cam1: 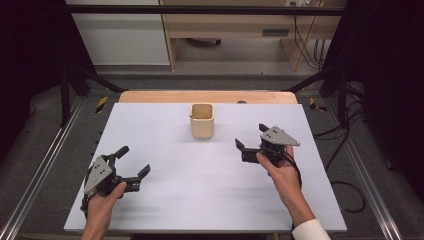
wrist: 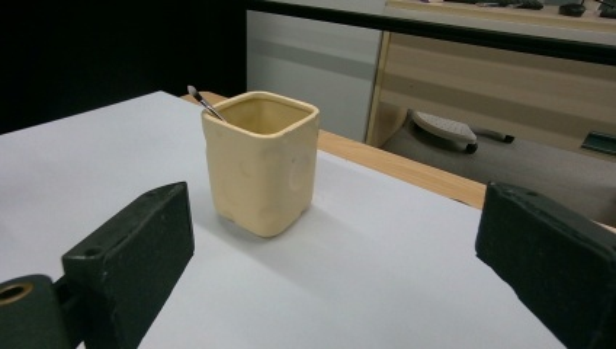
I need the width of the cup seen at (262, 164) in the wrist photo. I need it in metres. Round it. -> 0.10 m, roughly.
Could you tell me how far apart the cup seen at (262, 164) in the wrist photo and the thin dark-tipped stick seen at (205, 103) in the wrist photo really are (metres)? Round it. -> Close to 0.07 m.
